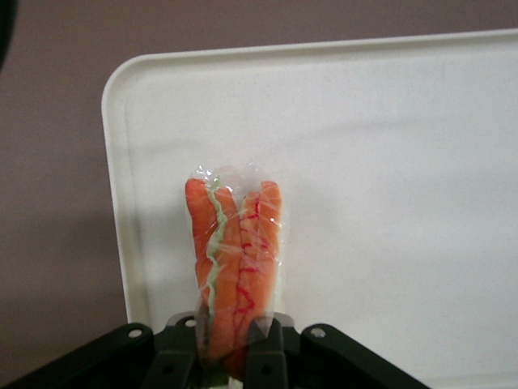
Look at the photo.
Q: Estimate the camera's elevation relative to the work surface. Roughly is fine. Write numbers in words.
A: twenty-two centimetres
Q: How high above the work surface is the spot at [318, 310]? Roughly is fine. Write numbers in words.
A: zero centimetres
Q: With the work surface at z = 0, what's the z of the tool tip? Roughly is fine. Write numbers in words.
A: seven centimetres
